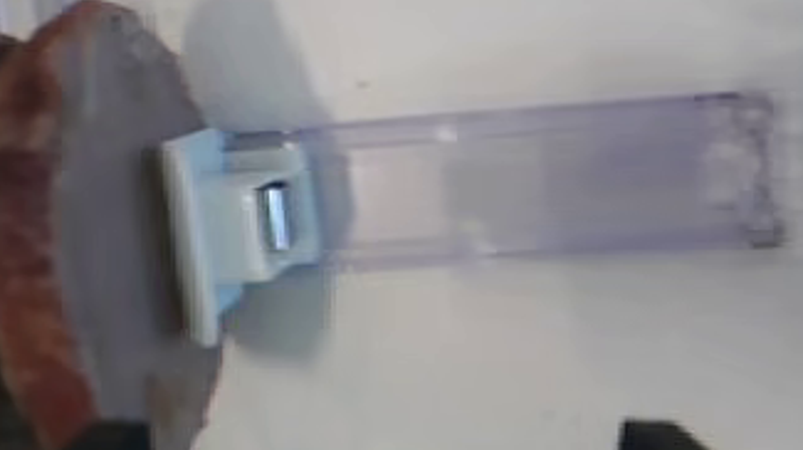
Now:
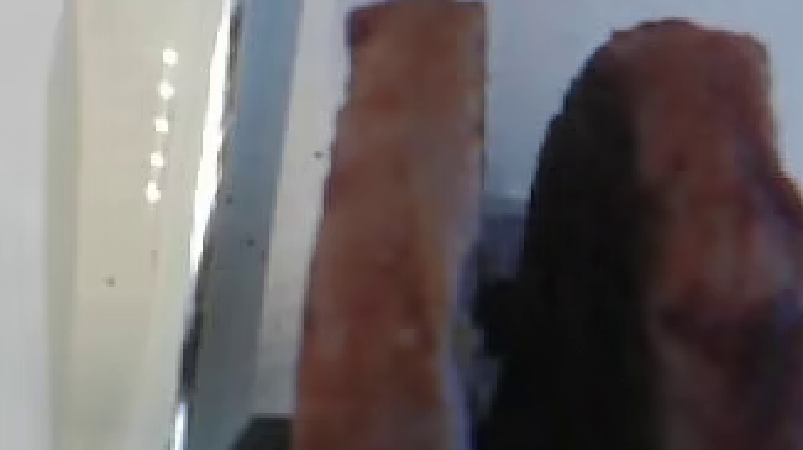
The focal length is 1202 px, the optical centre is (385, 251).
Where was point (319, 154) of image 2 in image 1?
hidden
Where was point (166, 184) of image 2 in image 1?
out of view
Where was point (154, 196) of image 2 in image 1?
out of view
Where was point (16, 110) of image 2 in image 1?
out of view
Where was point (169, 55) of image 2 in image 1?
out of view
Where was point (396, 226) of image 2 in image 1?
out of view
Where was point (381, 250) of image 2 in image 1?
out of view
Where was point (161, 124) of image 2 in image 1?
out of view
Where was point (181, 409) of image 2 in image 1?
out of view
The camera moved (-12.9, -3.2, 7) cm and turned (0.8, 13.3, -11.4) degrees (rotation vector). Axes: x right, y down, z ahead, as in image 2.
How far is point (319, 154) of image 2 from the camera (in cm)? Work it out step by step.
Match in image 1: hidden, so can't triangulate
Depth ~ 19.0 cm
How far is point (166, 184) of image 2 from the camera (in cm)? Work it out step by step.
Match in image 1: out of view, so can't triangulate
Depth ~ 18.9 cm
